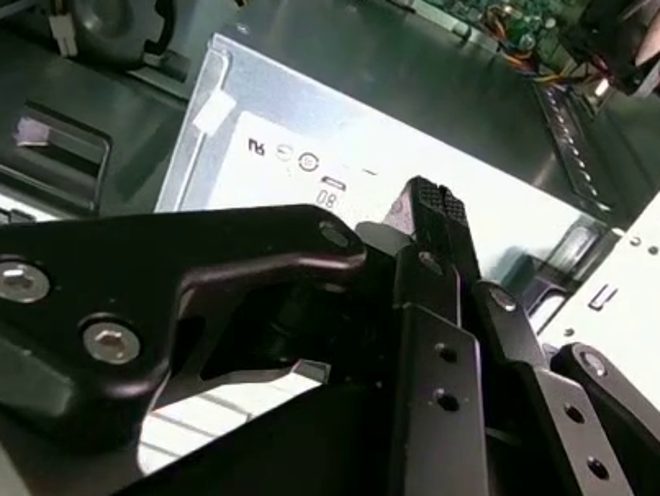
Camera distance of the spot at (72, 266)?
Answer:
0.082m
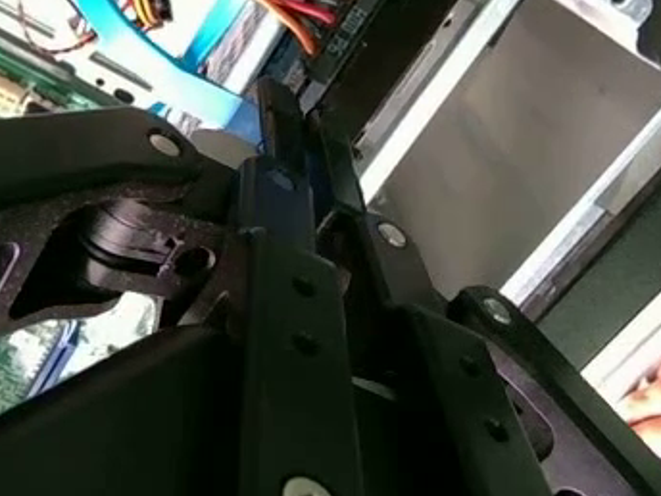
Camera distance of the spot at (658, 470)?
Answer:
0.107m
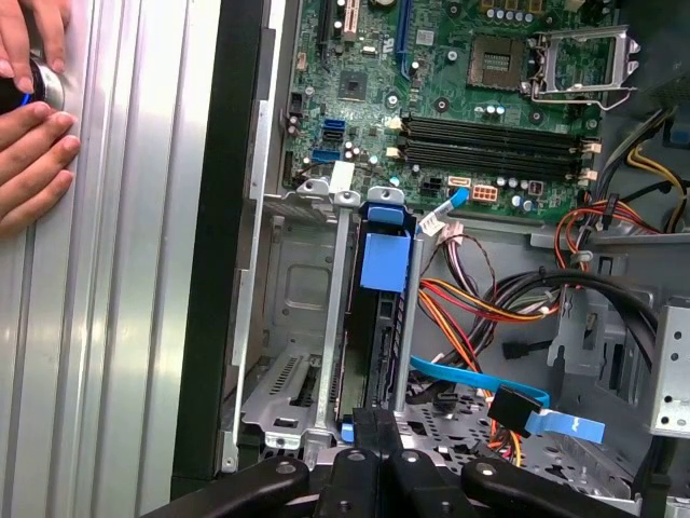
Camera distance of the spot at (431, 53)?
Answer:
0.334m
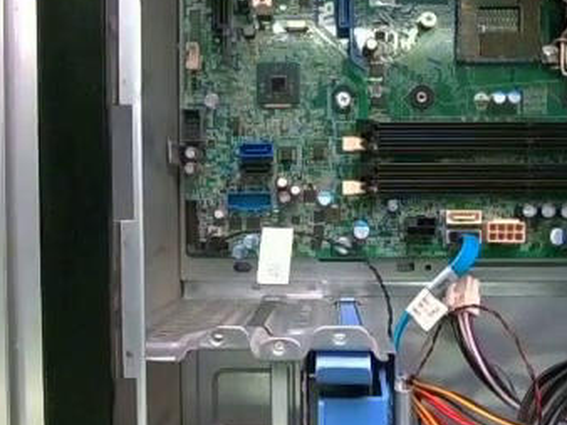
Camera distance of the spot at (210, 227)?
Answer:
0.333m
